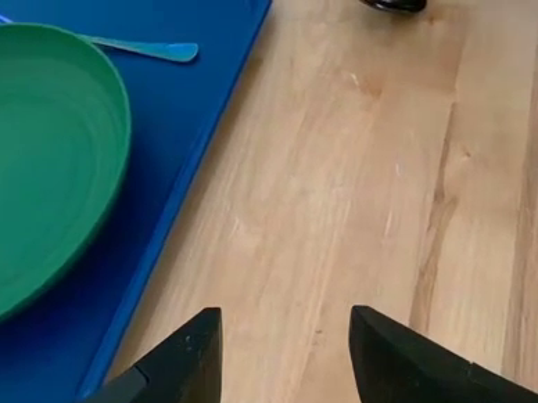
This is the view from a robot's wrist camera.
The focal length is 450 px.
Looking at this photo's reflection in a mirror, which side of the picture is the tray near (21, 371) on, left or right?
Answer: right
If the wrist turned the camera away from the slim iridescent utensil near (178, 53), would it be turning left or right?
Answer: right
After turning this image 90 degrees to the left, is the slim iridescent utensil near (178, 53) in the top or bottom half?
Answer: bottom
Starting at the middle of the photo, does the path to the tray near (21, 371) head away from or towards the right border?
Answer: away from
